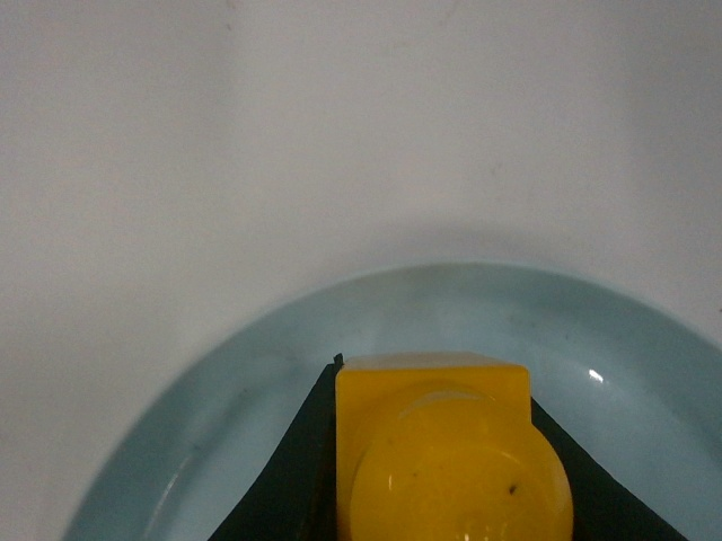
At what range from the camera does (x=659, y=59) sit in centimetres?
14.6

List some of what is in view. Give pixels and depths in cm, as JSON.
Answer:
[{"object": "yellow block", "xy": [434, 445], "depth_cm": 6.0}, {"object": "blue plate", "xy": [227, 384], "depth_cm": 11.3}]

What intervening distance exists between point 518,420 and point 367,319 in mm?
56

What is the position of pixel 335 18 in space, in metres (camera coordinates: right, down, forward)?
(-0.012, -0.087, 0.148)

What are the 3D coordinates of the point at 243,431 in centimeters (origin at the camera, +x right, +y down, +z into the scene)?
(-3.2, 3.7, 11.4)

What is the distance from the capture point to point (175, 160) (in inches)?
5.41

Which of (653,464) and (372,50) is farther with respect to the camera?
(372,50)

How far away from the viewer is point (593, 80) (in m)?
0.144

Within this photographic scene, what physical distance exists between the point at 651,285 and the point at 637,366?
2.7cm

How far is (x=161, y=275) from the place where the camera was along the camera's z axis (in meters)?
0.129

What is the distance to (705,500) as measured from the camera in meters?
0.113

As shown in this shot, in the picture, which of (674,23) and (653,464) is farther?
(674,23)

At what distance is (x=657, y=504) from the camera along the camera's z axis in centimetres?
10.9

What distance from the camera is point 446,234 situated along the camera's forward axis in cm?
12.8

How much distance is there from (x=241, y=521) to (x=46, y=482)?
9.0 cm

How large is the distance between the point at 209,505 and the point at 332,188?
0.091 meters

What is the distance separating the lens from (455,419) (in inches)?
2.46
